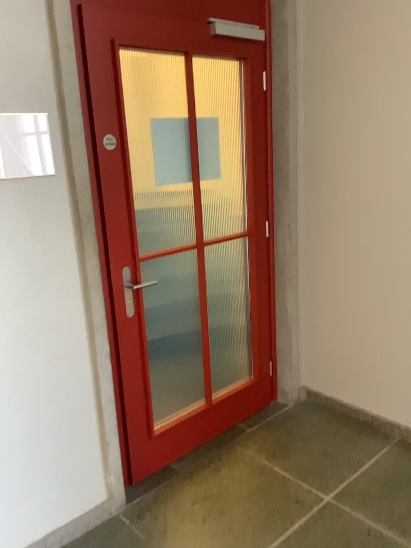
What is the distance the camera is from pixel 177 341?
247 cm

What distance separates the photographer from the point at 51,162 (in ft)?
5.81

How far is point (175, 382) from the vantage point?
2.48m

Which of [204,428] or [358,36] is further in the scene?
[204,428]

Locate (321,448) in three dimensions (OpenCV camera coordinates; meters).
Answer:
(0.61, 0.92, 2.55)

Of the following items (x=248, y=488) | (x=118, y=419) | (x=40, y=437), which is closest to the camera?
(x=40, y=437)

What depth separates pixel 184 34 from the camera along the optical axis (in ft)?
7.09

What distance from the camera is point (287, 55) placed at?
2513 mm

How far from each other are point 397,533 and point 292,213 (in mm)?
1623

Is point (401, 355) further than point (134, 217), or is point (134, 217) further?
point (401, 355)

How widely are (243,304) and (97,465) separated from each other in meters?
1.14

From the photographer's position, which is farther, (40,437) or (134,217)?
(134,217)

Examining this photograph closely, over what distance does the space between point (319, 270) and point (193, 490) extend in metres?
1.38

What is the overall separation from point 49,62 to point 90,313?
95 centimetres

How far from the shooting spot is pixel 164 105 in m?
2.18

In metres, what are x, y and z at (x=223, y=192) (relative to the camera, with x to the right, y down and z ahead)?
(0.09, -0.42, 2.52)

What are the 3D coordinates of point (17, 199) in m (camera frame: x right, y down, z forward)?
(-0.66, -0.26, 1.71)

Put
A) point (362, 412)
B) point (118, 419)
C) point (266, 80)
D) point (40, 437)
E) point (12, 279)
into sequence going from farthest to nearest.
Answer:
point (362, 412)
point (266, 80)
point (118, 419)
point (40, 437)
point (12, 279)

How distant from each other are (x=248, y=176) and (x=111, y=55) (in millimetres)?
961

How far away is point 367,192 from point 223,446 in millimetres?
1544

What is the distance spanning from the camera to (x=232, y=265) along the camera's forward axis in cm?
272

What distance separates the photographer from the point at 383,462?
241 cm

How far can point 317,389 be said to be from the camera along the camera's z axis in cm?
300
